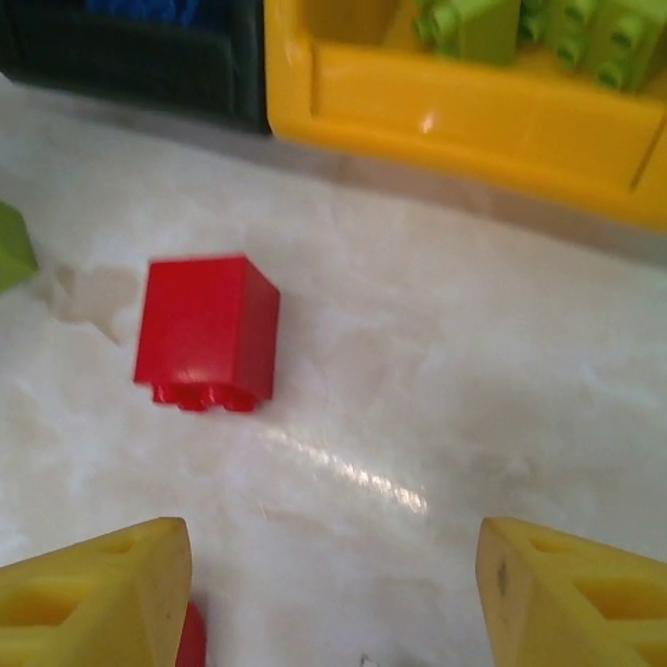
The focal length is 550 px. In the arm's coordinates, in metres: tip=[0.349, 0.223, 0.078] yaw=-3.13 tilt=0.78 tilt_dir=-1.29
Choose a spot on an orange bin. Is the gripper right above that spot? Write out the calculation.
Orange bin: pixel (353, 84)
Going straight down, the gripper lands at: (394, 528)
Offset right in the picture ≈ 0.000 m
Offset up in the picture ≈ 0.118 m
Picture right, in the arm's axes = (cos(yaw), sin(yaw)) = (cos(-3.13), sin(-3.13)) = (-1.000, -0.012)
Picture up, in the arm's axes = (-sin(yaw), cos(yaw)) = (0.012, -1.000)
Move = offset right * picture right + offset up * picture up = 0.000 * (-1.000, -0.012) + 0.118 * (0.012, -1.000) = (0.001, -0.118) m
Goal = tip + move = (0.349, 0.223) + (0.001, -0.118) = (0.350, 0.105) m
Distance to move = sqrt(0.001^2 + (-0.118)^2) = 0.118 m
Lined up (within 0.02 m)? 0.118 >= 0.02, so no
